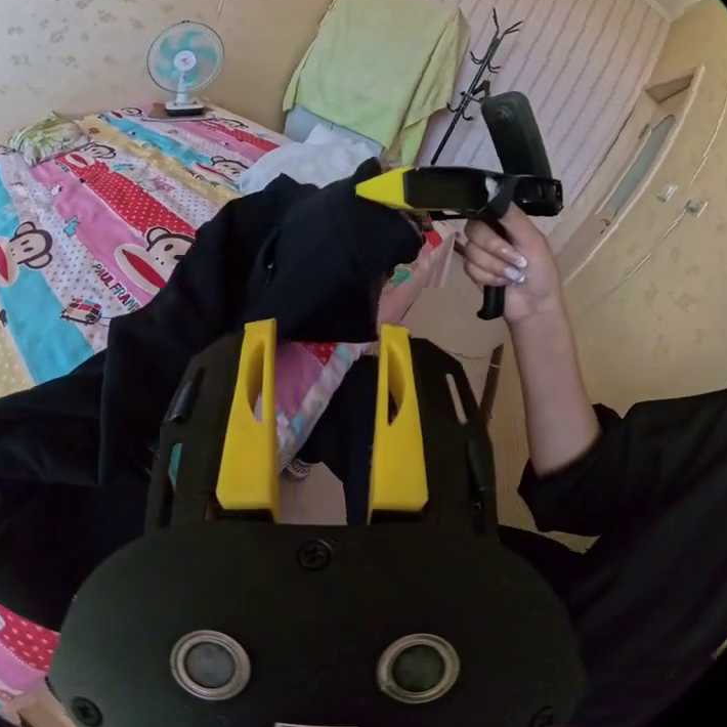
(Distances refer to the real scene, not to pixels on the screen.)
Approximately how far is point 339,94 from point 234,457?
7.160ft

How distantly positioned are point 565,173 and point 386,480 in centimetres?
243.1

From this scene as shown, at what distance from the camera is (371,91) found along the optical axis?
1307mm

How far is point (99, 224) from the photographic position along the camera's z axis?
1.277 feet

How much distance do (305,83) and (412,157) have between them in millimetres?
920

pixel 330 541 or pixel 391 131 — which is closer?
pixel 330 541

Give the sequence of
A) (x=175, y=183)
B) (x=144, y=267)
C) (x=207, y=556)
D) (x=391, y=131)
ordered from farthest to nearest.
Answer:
1. (x=391, y=131)
2. (x=175, y=183)
3. (x=144, y=267)
4. (x=207, y=556)

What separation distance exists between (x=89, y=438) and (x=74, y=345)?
0.546 feet

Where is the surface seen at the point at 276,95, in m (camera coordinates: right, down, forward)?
(-0.556, -1.857, 1.405)

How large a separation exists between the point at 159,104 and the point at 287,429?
1.673 m

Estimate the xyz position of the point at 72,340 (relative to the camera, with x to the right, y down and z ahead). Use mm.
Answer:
(-413, -21, 279)

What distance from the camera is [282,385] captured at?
378 millimetres

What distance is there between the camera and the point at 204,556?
0.147 feet

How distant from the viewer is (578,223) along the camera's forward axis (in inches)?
64.38

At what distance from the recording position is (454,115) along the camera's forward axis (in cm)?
145.8

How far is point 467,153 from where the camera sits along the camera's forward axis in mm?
1687

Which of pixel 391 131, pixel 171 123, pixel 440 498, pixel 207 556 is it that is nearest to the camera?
pixel 207 556

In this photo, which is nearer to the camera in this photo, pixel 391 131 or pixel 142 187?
pixel 142 187

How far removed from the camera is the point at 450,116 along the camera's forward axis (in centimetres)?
147.7

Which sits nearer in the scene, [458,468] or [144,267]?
[458,468]

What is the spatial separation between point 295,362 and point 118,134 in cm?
114.6

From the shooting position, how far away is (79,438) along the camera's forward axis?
21.1cm

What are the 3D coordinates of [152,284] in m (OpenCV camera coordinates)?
(-0.352, -0.127, 0.389)
